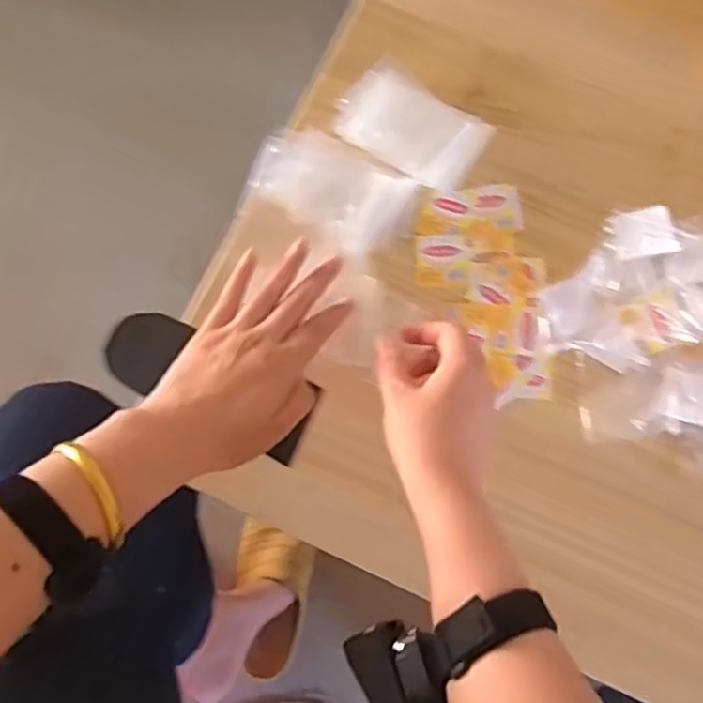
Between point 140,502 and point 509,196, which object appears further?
point 509,196

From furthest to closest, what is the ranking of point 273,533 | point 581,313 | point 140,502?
point 273,533 → point 581,313 → point 140,502

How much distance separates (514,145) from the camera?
654 millimetres

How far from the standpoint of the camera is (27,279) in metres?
1.43

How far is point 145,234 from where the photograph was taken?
1600 millimetres

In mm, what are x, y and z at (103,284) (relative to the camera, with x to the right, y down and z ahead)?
(-520, -140, 1558)

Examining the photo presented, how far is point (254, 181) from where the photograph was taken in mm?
566

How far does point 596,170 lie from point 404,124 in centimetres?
19.2

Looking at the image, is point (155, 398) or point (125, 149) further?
point (125, 149)

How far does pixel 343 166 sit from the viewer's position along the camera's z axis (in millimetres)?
581

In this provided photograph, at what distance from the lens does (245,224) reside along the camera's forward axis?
0.57m

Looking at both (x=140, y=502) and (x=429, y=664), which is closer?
(x=429, y=664)

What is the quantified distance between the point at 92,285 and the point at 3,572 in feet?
4.14

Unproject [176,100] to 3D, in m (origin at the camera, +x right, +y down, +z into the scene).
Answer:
(-0.378, -0.543, 1.602)

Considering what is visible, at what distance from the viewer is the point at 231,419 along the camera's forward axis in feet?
1.52

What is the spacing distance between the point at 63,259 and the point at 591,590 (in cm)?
121.9

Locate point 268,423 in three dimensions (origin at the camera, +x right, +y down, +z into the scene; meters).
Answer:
(-0.053, 0.046, 0.473)

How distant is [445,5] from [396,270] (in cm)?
25.6

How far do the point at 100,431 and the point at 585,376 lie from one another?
1.139ft

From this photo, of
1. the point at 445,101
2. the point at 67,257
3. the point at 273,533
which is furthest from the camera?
the point at 67,257

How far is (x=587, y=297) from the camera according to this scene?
552mm

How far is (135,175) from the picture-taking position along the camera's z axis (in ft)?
5.17

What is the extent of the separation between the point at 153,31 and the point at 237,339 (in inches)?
51.37
